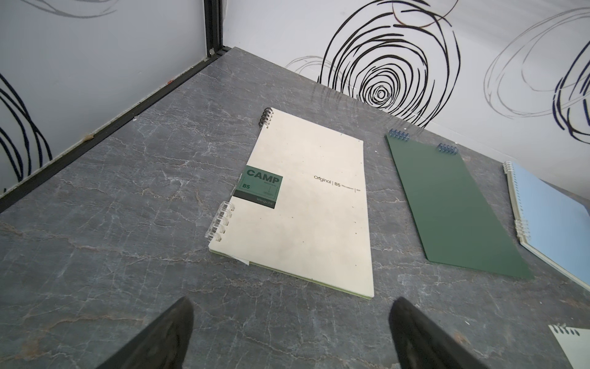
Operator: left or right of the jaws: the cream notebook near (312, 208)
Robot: right
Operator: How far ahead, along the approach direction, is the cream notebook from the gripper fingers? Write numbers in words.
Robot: seven inches
